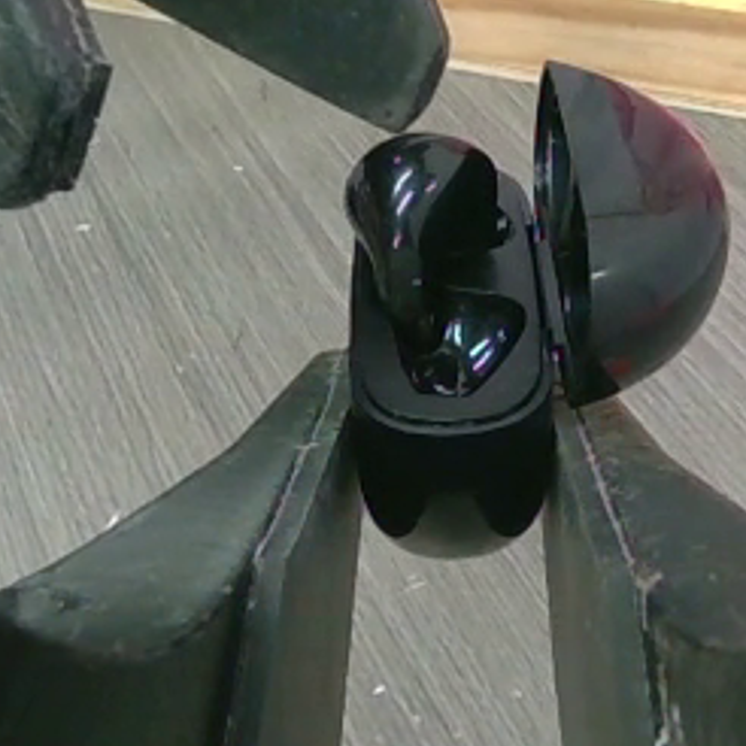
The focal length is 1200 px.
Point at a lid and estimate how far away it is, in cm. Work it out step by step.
Location: (629, 204)
Opposite edges: (542, 238), (725, 208)
Span in the image = √((725 − 542)² + (238 − 208)²) = 185 px
Real span ≈ 1.8 cm
Distance = focal length × real span ÷ span in the image = 1200 × 1.8 ÷ 185 = 11.7 cm
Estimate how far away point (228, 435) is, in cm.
38.1
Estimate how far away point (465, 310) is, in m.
0.121
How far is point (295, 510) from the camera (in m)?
0.096
